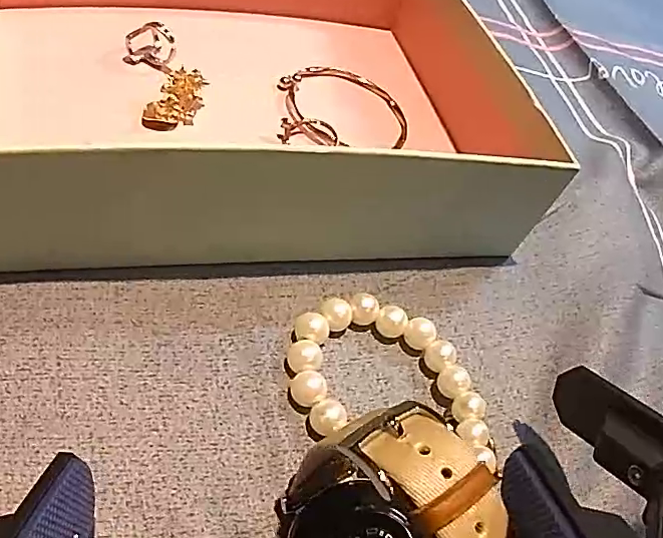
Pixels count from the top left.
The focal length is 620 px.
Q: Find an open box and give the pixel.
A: <236, 205>
